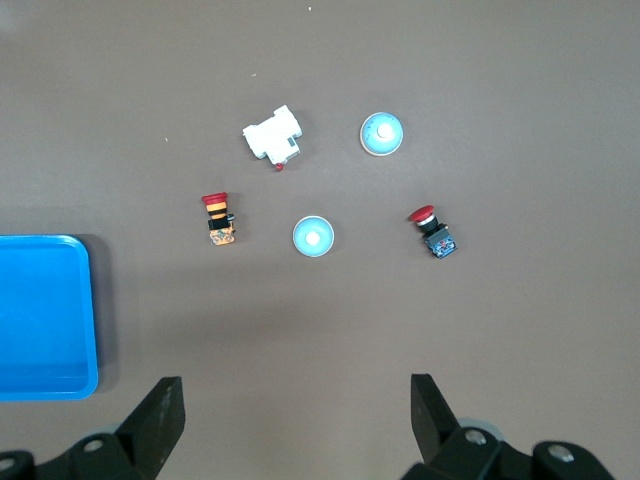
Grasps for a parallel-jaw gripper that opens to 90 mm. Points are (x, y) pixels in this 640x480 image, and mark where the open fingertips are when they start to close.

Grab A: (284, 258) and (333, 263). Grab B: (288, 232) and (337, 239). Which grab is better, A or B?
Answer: B

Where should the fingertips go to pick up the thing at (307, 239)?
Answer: [[288, 227], [338, 243]]

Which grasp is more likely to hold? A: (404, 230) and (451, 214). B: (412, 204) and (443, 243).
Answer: A

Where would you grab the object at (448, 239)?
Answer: [[415, 241], [449, 220]]

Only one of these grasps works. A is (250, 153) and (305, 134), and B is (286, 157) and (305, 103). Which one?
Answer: A

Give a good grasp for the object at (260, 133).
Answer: [[256, 161], [302, 123]]

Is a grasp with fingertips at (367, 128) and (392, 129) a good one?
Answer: No

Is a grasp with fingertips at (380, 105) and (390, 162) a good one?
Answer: Yes

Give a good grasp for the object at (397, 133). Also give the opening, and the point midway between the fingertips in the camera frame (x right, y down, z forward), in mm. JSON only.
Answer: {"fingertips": [[360, 118], [400, 153]], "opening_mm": 79, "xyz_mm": [88, -159, 582]}

